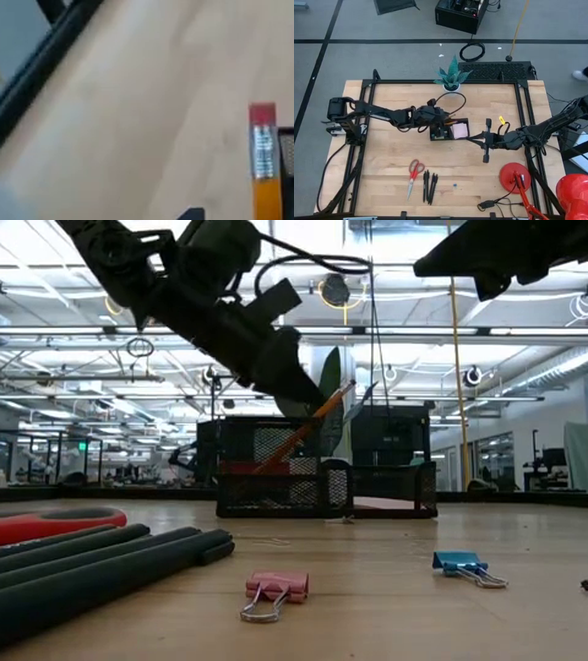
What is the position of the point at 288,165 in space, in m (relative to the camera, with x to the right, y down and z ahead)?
(0.076, 0.029, 0.220)

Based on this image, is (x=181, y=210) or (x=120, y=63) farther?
(x=120, y=63)

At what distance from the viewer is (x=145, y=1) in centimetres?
46.3

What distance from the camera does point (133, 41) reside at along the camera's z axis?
418 mm

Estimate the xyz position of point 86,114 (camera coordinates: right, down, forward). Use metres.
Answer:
(-0.049, 0.004, 0.366)

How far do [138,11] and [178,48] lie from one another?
0.299ft

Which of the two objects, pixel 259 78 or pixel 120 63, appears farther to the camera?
pixel 120 63

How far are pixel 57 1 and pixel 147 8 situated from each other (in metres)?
0.11

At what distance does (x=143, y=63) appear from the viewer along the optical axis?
38.8 cm

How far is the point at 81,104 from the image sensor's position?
1.239 ft

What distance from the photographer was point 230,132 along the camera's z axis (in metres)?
0.29

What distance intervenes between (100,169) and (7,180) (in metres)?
0.08

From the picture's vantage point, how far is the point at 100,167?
0.32m

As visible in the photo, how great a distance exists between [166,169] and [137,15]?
212 mm

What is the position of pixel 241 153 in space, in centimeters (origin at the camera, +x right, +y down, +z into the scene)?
(6.3, 2.9, 27.6)

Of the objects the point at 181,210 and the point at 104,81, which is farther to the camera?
the point at 104,81

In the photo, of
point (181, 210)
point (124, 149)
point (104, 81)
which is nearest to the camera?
point (181, 210)

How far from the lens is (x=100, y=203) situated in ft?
0.95

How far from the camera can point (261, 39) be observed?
35.3 cm

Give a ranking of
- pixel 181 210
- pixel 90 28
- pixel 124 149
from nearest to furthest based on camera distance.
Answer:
1. pixel 181 210
2. pixel 124 149
3. pixel 90 28

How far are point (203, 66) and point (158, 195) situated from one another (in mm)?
126

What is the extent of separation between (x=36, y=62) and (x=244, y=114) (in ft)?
0.72

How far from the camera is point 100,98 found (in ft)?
1.23
